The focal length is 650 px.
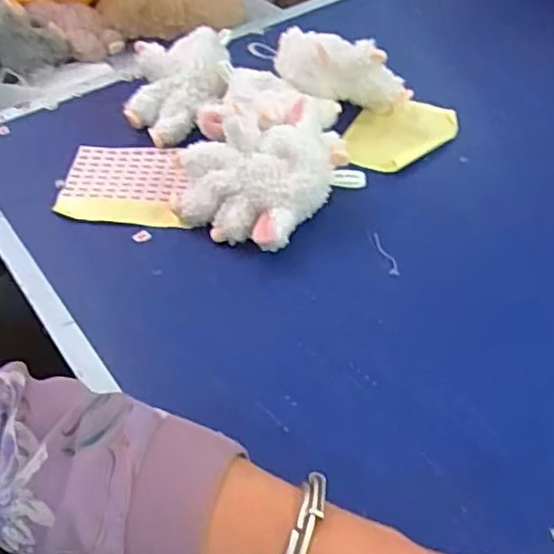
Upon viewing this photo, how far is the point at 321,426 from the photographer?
0.414 metres

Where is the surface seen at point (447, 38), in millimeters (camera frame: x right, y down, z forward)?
(215, -302, 832)

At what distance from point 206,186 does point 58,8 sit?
1.190 feet

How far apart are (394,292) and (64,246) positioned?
263 millimetres

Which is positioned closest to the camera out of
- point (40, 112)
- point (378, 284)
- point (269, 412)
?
point (269, 412)

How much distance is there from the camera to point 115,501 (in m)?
0.322

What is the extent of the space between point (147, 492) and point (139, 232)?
251 mm

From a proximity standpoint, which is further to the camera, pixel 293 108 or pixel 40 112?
pixel 40 112

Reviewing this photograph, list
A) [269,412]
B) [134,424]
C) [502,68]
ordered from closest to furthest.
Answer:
[134,424], [269,412], [502,68]

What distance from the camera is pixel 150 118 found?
600 mm

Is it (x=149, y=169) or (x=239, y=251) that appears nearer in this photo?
(x=239, y=251)

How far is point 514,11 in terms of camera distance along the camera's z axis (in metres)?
0.827

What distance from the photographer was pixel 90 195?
55.4 cm

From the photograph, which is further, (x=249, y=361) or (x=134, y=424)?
(x=249, y=361)

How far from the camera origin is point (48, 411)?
34.8 cm

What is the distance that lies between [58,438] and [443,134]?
1.451 feet

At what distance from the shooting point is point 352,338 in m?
0.454

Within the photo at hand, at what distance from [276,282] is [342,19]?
0.446 meters

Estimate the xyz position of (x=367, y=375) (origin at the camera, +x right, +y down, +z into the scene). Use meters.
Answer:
(0.060, 0.066, 0.438)

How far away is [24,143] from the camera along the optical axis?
60.3 centimetres

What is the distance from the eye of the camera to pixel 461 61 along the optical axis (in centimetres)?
83.4

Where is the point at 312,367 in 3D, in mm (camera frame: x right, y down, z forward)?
(24, 60, 439)

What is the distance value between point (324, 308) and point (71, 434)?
20.0cm
